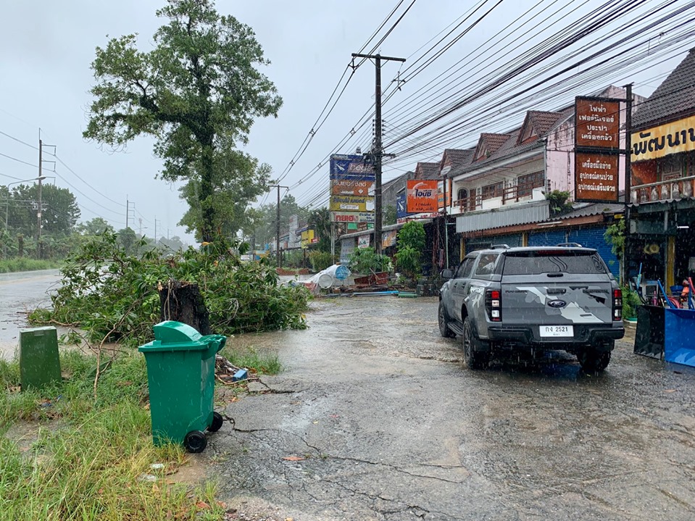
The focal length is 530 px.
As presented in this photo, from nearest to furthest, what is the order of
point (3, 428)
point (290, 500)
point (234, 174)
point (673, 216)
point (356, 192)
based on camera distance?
point (290, 500), point (3, 428), point (673, 216), point (234, 174), point (356, 192)

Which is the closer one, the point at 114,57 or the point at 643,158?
the point at 643,158

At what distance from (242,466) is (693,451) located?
3.62m

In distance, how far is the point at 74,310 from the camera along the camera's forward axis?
12168 mm

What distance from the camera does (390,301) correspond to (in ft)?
63.3

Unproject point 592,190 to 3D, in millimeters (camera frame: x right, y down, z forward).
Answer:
(6577, -1887, 14230)

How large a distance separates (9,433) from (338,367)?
4.18 metres

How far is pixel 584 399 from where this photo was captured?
5.85 m

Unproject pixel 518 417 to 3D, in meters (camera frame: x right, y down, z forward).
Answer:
(1.68, 1.54, 5.21)

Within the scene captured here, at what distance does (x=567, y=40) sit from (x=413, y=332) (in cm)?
647

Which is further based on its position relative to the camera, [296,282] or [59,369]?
[296,282]

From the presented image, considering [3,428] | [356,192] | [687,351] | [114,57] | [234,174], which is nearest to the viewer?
[3,428]

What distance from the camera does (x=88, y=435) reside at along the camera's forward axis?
426 centimetres

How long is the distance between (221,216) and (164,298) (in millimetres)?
17291

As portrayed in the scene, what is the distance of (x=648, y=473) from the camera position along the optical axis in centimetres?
387

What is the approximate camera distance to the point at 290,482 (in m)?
3.78

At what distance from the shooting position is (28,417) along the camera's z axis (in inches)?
209

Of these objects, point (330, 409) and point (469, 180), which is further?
point (469, 180)

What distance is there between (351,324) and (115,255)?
18.2 feet

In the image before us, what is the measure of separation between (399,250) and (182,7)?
1381cm

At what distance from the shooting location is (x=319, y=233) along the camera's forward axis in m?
45.1

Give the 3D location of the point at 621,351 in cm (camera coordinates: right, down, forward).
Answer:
(461, 154, 892)

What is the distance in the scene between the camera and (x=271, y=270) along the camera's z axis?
12.2 m
